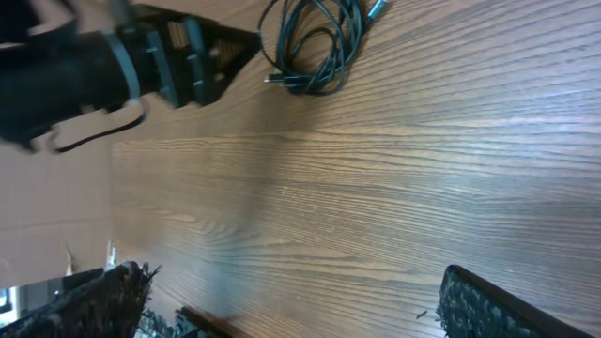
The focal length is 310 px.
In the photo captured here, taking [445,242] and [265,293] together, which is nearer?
[445,242]

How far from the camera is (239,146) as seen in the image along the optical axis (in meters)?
0.526

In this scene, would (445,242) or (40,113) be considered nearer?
(40,113)

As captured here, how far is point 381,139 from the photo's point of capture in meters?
0.360

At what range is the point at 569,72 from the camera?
25.2cm

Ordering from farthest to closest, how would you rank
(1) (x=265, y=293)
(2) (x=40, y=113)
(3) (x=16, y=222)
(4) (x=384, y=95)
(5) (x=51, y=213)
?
(5) (x=51, y=213) > (3) (x=16, y=222) > (1) (x=265, y=293) > (4) (x=384, y=95) > (2) (x=40, y=113)

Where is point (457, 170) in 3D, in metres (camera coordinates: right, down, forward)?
(0.163, 0.003, 0.308)

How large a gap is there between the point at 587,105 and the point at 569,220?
95 millimetres

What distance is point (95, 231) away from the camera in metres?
0.888

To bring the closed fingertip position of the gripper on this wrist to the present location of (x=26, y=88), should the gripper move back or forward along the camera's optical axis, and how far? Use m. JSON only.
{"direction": "forward", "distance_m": 0.104}

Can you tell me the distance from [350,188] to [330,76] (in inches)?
5.66

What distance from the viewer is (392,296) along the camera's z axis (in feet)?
1.170

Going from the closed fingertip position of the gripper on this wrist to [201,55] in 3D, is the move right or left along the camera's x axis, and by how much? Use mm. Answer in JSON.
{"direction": "left", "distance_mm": 76}

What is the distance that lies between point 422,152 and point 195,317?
0.553 meters

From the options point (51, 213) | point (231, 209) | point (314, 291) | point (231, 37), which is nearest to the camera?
point (231, 37)

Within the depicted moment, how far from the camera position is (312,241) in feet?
1.414

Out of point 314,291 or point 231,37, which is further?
point 314,291

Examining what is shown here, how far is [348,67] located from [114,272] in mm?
361

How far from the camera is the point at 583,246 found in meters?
0.249

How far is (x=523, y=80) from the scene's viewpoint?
0.890 feet

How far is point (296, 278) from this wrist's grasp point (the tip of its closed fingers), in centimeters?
38.1

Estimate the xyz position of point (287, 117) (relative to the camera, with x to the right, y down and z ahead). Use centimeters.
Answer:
(-1.5, -7.4, 45.5)

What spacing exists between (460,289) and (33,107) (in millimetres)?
265

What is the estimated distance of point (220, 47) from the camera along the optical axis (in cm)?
25.3

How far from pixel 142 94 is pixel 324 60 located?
0.227 m

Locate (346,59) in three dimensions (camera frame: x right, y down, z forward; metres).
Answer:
(0.060, -0.131, 0.370)

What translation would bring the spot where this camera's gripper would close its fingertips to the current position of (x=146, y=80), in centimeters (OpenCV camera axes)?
(-12.2, -10.5, 14.9)
